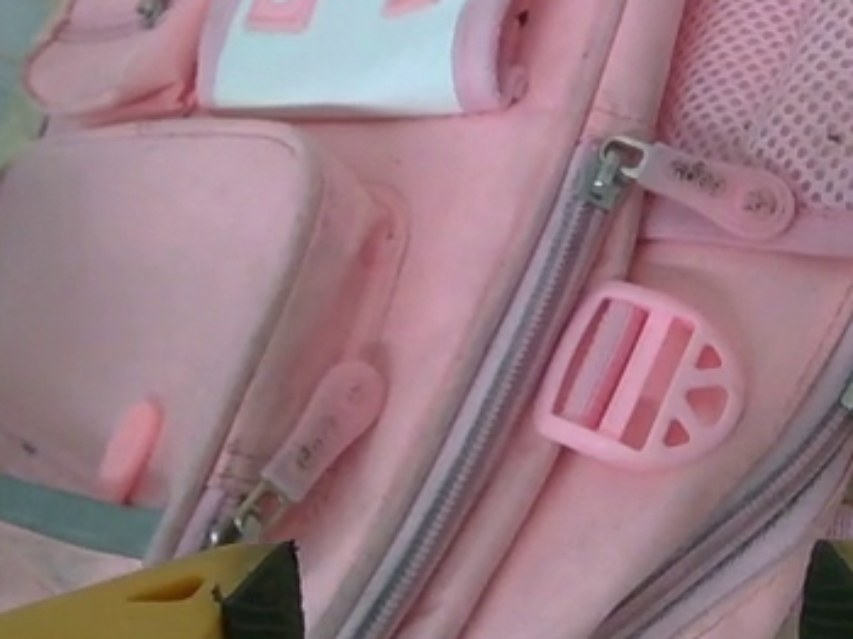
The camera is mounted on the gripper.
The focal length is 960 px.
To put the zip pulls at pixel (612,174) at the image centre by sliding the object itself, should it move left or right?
Left

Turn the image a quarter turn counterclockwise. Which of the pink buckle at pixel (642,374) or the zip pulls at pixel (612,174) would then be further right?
The pink buckle

